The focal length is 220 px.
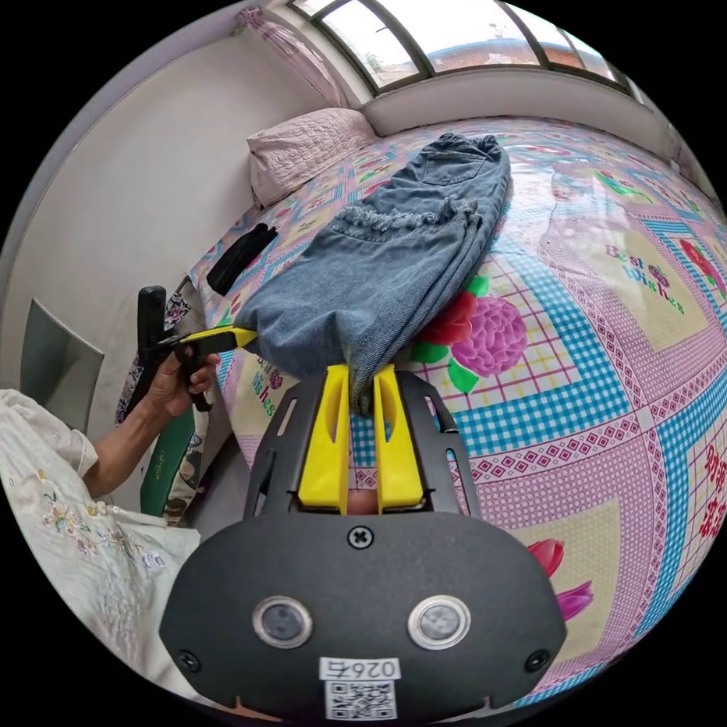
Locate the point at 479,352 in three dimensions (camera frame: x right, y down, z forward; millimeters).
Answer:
(112, -11, 197)

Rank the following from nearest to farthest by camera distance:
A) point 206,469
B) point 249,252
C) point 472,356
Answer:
point 472,356 < point 249,252 < point 206,469

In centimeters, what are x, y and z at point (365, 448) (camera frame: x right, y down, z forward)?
(0.2, 8.4, 21.0)

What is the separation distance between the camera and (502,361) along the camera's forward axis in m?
0.182

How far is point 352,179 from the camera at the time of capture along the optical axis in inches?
30.42

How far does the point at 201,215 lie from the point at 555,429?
242.1 cm

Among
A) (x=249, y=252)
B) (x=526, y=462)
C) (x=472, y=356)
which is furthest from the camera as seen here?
(x=249, y=252)

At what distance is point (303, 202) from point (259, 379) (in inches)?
41.95

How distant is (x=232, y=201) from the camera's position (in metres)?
1.487

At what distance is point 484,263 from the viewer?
0.241 m

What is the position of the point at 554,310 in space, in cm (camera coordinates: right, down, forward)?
(19.7, -5.8, 17.3)

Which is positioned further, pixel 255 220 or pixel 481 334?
pixel 255 220

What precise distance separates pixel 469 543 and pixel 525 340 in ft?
0.658

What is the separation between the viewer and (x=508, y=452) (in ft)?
0.477

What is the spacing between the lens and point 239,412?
34.0cm

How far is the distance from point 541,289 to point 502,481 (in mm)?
203

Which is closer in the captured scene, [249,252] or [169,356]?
[169,356]

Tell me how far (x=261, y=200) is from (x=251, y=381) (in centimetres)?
195.6

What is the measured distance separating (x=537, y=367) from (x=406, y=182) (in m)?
0.512

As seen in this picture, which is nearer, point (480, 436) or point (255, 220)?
point (480, 436)

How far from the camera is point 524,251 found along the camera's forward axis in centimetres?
22.2

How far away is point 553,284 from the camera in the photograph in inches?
7.24

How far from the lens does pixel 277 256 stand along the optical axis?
2.049ft
